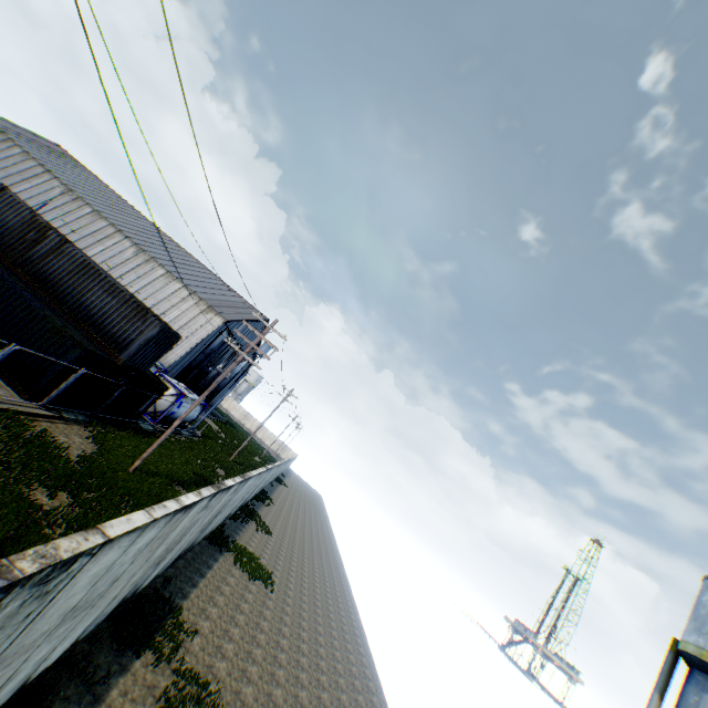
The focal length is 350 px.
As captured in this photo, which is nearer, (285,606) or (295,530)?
(285,606)

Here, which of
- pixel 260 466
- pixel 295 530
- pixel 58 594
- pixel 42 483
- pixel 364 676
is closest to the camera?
pixel 58 594

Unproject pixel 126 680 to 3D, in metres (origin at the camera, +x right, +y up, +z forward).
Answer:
(-4.78, -6.88, 7.45)

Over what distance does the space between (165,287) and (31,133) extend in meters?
38.8

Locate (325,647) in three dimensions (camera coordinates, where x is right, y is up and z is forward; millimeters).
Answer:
(-1265, -13171, 15875)

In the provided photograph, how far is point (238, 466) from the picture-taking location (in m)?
38.4

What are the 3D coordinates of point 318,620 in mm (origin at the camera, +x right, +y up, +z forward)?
(-1823, -13493, 17953)

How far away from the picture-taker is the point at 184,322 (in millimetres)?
43219

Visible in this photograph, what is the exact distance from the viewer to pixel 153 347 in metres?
19.2

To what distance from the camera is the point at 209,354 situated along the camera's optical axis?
49.8m

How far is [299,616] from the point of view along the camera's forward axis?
16.6m

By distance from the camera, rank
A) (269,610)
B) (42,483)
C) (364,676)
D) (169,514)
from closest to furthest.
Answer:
(169,514) → (42,483) → (269,610) → (364,676)

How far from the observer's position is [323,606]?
20.2 metres

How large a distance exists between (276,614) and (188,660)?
23.2 feet

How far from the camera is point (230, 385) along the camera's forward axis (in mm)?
65688

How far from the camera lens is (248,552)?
17.6m

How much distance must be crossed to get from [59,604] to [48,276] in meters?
20.3

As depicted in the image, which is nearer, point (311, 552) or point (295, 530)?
point (311, 552)

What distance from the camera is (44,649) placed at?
499 centimetres

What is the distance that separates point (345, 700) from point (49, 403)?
17408mm

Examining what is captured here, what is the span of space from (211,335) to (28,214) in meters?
26.5

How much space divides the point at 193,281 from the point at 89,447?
37.1 m

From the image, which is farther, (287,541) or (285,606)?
(287,541)
